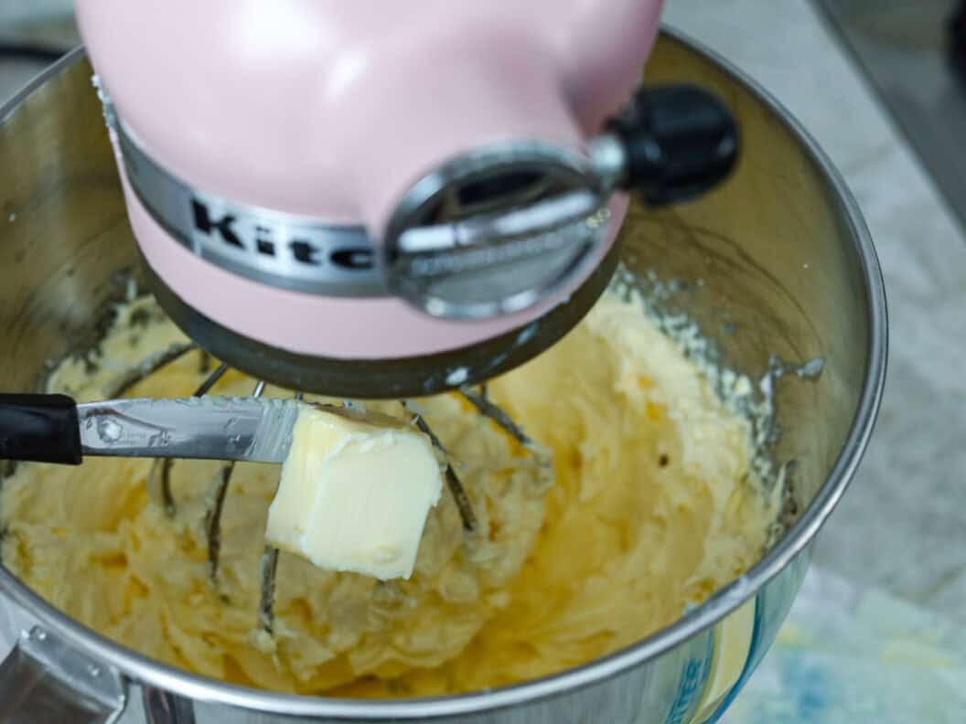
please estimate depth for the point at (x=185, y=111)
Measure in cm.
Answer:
34.3
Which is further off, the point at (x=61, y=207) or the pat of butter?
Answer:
point at (x=61, y=207)
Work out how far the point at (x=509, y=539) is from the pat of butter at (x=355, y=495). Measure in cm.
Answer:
10.3
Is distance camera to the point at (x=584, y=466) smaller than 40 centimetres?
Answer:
No
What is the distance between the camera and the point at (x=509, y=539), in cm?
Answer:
51.7
